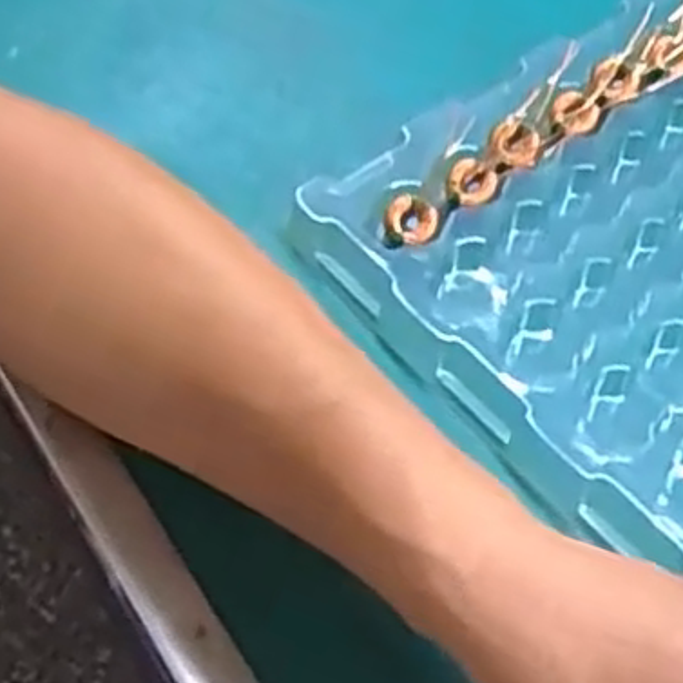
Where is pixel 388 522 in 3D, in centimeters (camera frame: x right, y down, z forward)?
(1.3, 4.6, 30.3)

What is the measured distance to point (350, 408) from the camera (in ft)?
1.050

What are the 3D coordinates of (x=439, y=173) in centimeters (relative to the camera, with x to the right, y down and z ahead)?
(4.0, -6.8, 45.8)

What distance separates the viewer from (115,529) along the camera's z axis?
38.1cm

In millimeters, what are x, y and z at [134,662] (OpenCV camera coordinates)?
(-179, 278, 1053)

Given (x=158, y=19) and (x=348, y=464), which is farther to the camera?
(x=158, y=19)

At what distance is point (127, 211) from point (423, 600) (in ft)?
0.486

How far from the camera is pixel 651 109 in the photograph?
0.488m

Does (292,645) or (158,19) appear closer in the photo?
(292,645)

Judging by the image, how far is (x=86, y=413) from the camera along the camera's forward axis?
1.263 ft

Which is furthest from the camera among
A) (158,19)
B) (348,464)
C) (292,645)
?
(158,19)

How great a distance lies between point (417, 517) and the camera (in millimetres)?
303

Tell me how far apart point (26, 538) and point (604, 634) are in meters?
0.927

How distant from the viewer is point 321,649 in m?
0.368

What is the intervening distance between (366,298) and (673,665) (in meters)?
0.196

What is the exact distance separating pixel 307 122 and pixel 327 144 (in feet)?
0.061

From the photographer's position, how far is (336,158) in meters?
0.486

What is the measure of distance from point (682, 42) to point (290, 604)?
297 mm

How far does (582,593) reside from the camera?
0.946ft

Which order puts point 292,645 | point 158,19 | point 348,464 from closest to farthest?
1. point 348,464
2. point 292,645
3. point 158,19

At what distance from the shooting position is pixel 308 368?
1.075 ft

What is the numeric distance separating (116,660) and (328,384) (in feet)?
2.641
